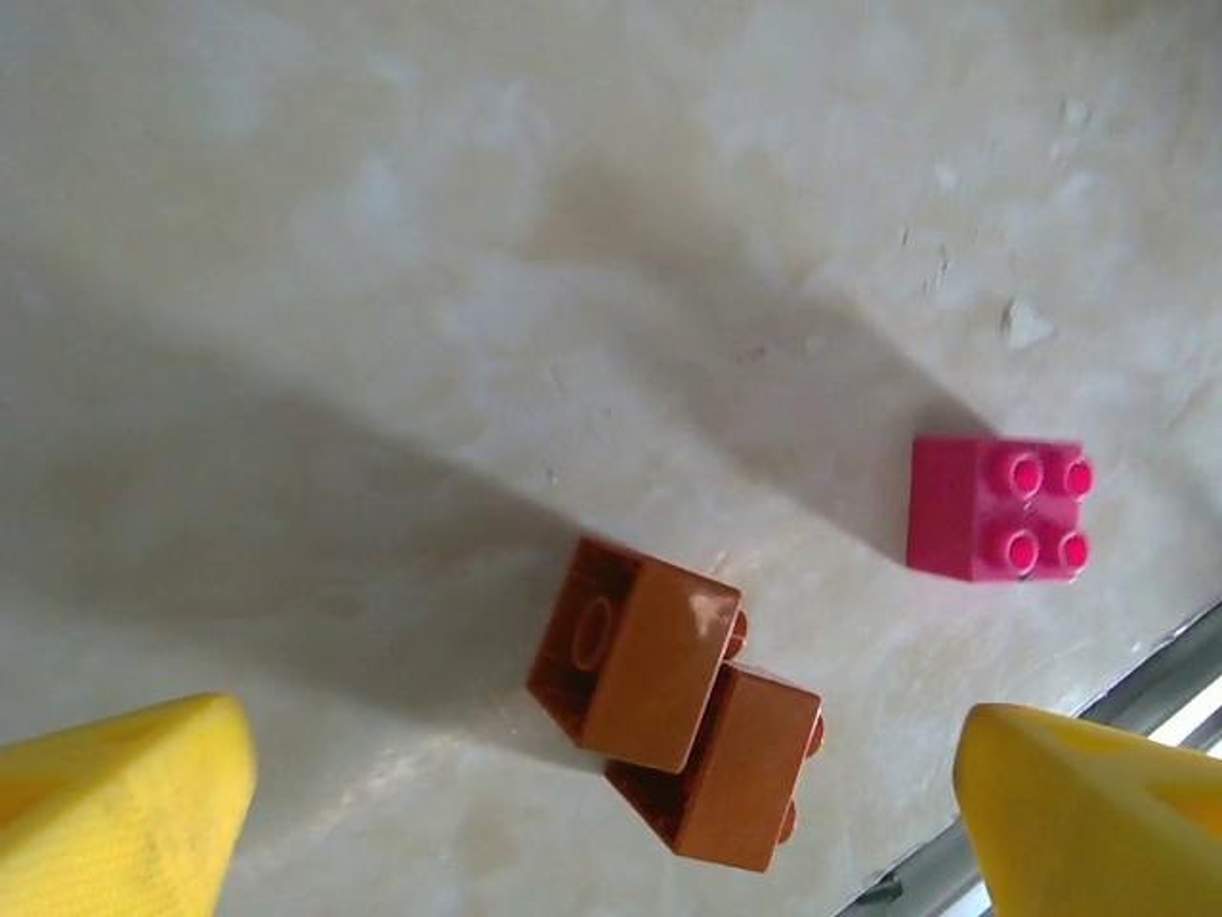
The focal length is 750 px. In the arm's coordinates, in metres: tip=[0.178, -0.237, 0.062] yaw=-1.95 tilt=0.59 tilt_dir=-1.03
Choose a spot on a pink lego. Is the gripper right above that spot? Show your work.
Pink lego: at (997, 505)
Where the gripper would land: (499, 645)
Offset right in the picture ~ 0.103 m
Offset up in the picture ~ 0.026 m
Picture right, in the arm's axes = (cos(yaw), sin(yaw)) = (cos(-1.95), sin(-1.95)) = (-0.370, -0.929)
Picture up, in the arm's axes = (-sin(yaw), cos(yaw)) = (0.929, -0.370)
Move = offset right * picture right + offset up * picture up = 0.103 * (-0.370, -0.929) + 0.026 * (0.929, -0.370) = (-0.014, -0.105) m
New position = tip + move = (0.178, -0.237) + (-0.014, -0.105) = (0.164, -0.342) m
Distance to move = sqrt((-0.014)**2 + (-0.105)**2) = 0.106 m
Lined up (within 0.02 m)? 0.106 >= 0.02, so no
